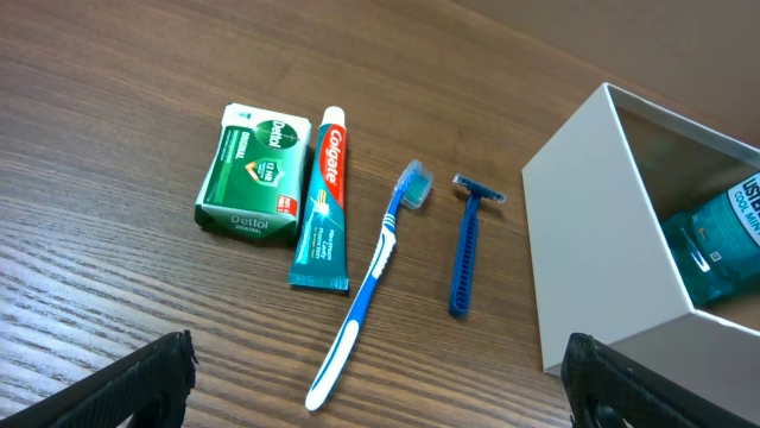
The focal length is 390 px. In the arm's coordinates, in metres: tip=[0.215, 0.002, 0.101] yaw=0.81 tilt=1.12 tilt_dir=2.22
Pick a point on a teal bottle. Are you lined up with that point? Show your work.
Teal bottle: at (710, 233)
Where the gripper would land if it went straight down: (302, 422)
Gap right in the image ≈ 0.301 m
Gap up in the image ≈ 0.143 m
Image right, in the arm's axes = (cos(yaw), sin(yaw)) = (cos(0.81), sin(0.81)) = (0.689, 0.724)
Image up, in the arm's axes = (-sin(yaw), cos(yaw)) = (-0.724, 0.689)
Move = gap right * image right + gap up * image up = 0.301 * (0.689, 0.724) + 0.143 * (-0.724, 0.689) = (0.104, 0.316) m
Goal = tip + move = (0.215, 0.002) + (0.104, 0.316) = (0.319, 0.318) m
Distance to move = sqrt(0.104^2 + 0.316^2) = 0.333 m
Lined up (within 0.02 m)? 0.333 >= 0.02, so no
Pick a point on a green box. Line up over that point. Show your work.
Green box: at (249, 196)
Where the gripper would land if it went straight down: (302, 422)
Gap right in the image ≈ -0.048 m
Gap up in the image ≈ 0.107 m
Image right, in the arm's axes = (cos(yaw), sin(yaw)) = (cos(0.81), sin(0.81)) = (0.689, 0.724)
Image up, in the arm's axes = (-sin(yaw), cos(yaw)) = (-0.724, 0.689)
Move = gap right * image right + gap up * image up = -0.048 * (0.689, 0.724) + 0.107 * (-0.724, 0.689) = (-0.111, 0.039) m
Goal = tip + move = (0.215, 0.002) + (-0.111, 0.039) = (0.104, 0.041) m
Distance to move = sqrt((-0.111)^2 + 0.039^2) = 0.118 m
Already lined up (within 0.02 m)? 0.118 >= 0.02, so no
